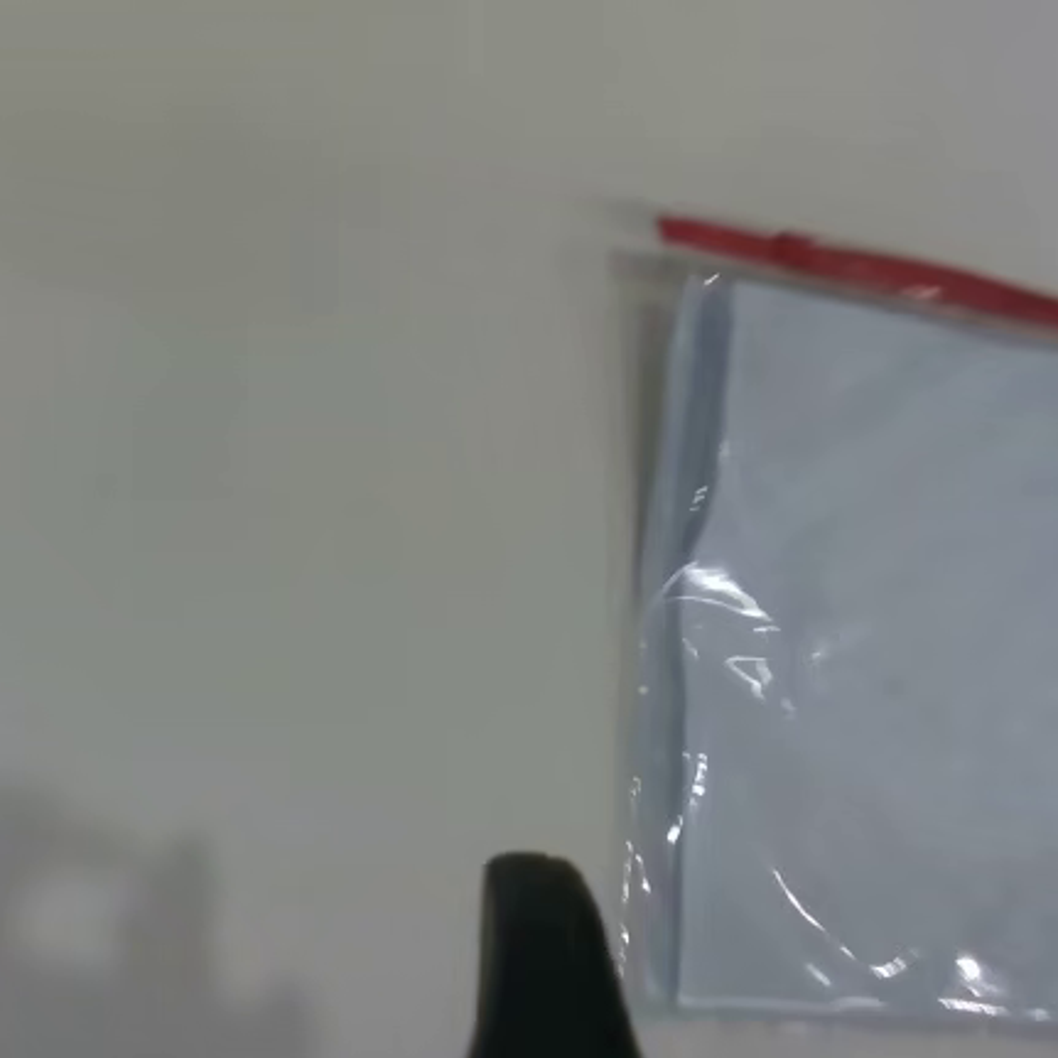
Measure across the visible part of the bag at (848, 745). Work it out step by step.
Real size: about 24.4 cm
Edges: (845, 1024), (856, 248)
Size in pixels = sqrt((856 - 845)^2 + (1024 - 248)^2) = 776 px
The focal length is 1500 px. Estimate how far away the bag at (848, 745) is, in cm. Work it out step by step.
Distance = focal length * real size / size in pixels = 1500 * 24.4 / 776 = 47.2 cm
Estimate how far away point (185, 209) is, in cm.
45.4
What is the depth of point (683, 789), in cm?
45.0
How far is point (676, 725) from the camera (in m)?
0.45
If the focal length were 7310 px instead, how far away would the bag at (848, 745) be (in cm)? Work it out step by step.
Distance = focal length * real size / size in pixels = 7310 * 24.4 / 776 = 229.9 cm
